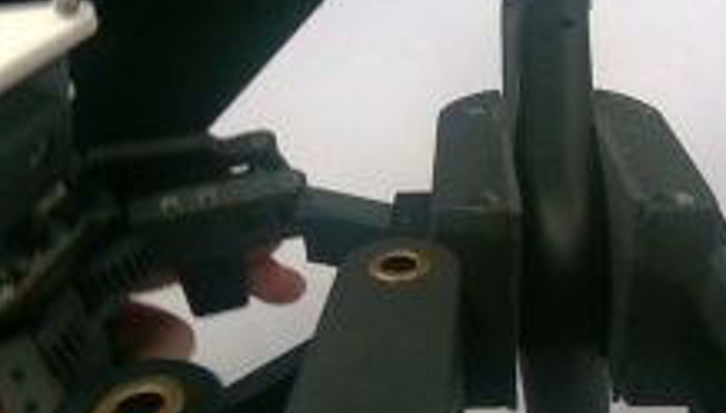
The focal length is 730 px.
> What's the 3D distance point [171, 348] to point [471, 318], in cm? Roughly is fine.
16cm
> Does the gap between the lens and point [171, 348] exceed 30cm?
no
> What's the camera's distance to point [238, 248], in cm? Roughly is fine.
21cm
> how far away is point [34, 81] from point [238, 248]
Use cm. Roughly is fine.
7cm
